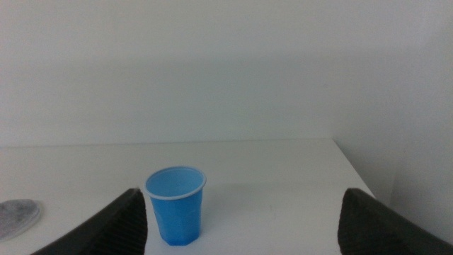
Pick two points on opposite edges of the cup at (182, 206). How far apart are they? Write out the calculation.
Physical size ≈ 5.5 cm
Edge pixels: (153, 206), (201, 206)
Apparent size = 201 - 153 = 48 px
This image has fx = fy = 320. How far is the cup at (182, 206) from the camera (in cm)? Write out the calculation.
Depth = focal length × physical size / apparent size = 320 × 5.5 / 48 = 36.7 cm
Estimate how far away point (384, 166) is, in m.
0.683
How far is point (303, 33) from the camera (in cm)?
57.9
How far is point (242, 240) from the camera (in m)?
0.389
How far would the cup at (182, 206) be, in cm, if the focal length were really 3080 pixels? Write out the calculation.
Depth = focal length × physical size / apparent size = 3080 × 5.5 / 48 = 352.9 cm
